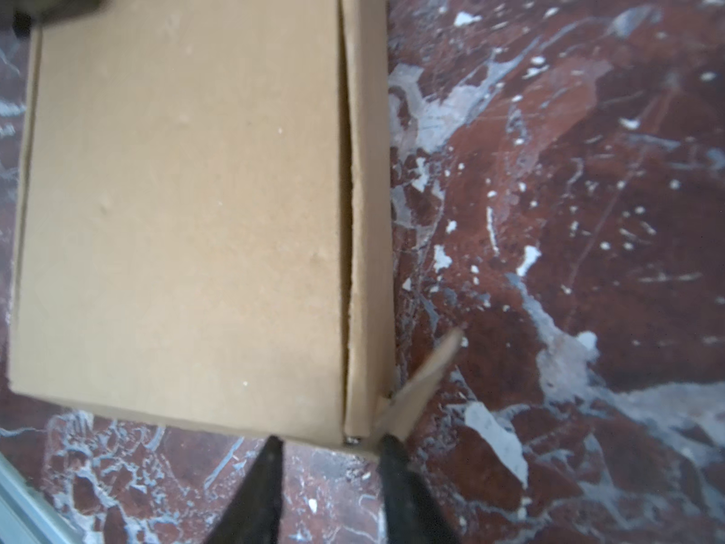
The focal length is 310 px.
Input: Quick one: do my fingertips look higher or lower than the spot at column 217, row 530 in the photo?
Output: The fingertips are higher in the photo.
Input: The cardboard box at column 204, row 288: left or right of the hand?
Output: Left, judging by the image.
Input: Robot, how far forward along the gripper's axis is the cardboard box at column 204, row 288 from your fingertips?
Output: The cardboard box at column 204, row 288 is 2.6 cm ahead.
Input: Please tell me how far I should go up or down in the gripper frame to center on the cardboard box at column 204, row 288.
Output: It's 3.9 cm up in the gripper's frame.
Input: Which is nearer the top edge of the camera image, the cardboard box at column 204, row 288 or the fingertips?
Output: The cardboard box at column 204, row 288 is closer to the top edge than the fingertips.
